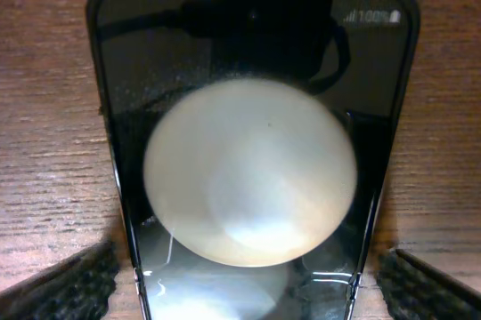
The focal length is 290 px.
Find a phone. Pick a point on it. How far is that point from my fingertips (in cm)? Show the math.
Where the fingertips would meet: pixel (251, 262), depth ≈ 9.5 cm
Phone: pixel (330, 45), depth ≈ 6.6 cm
Forward = object depth − fingertip depth = 6.6 − 9.5 = -2.9 cm
Right of the fingertips ≈ 1.8 cm
Down from the fingertips ≈ -6.0 cm
Total distance = √(forward² + right² + down²) = √((-2.9)² + 1.8² + (-6.0)²) = 6.9 cm
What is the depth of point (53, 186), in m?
0.087
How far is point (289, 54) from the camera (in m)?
0.067
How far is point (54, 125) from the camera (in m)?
0.080
